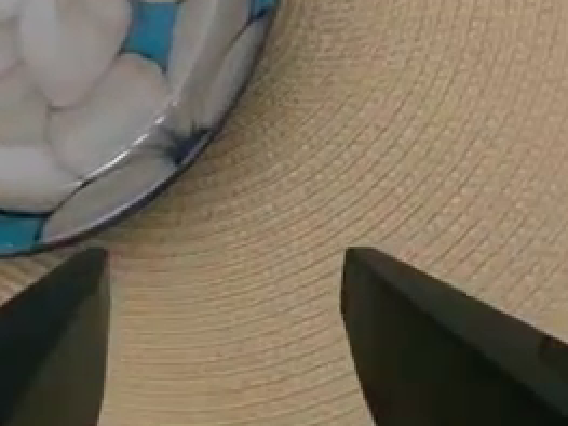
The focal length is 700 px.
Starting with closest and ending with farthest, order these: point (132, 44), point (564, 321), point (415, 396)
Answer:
point (415, 396) < point (564, 321) < point (132, 44)

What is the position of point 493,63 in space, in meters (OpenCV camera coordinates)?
(0.067, -0.049, 0.242)

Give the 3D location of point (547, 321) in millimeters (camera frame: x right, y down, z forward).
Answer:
(76, 31, 228)

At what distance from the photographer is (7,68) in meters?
0.262

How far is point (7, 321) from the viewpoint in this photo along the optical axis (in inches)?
2.96

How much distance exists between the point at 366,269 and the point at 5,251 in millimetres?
167

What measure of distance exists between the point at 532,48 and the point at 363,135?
6.0 centimetres

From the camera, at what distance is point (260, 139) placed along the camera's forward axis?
25.0 centimetres

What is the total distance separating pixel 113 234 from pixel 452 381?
0.620ft

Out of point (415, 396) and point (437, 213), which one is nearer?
point (415, 396)

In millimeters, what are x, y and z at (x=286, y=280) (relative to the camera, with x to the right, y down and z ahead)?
(0, 22, 241)

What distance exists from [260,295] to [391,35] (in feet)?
0.328

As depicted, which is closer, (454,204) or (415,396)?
(415,396)

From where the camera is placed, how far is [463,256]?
234mm

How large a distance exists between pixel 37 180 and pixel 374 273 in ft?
0.592

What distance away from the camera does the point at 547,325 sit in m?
0.228

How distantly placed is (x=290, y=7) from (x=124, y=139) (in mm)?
78

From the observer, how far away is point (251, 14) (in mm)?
233

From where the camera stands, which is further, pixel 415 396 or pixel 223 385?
pixel 223 385

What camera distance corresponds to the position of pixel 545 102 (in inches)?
9.36

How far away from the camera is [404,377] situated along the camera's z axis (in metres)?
0.091

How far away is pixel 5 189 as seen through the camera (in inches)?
9.76

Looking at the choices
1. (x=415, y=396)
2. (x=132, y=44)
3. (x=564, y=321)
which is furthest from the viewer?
(x=132, y=44)
